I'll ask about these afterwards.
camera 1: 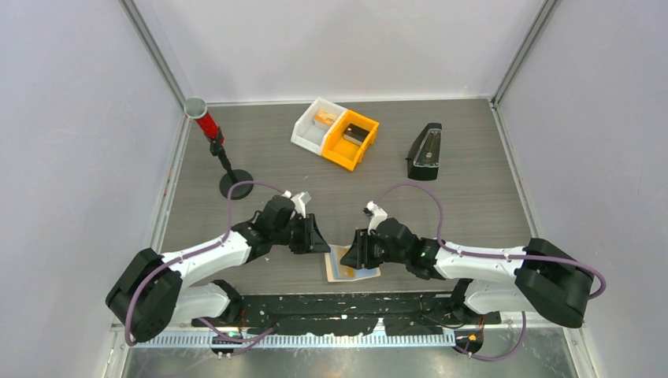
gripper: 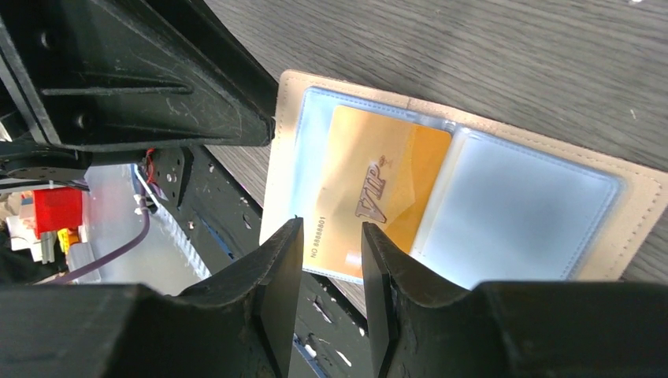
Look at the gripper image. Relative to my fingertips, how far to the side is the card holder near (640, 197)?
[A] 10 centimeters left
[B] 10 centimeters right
B
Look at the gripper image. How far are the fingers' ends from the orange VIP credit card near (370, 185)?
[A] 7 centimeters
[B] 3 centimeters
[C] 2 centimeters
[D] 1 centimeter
B
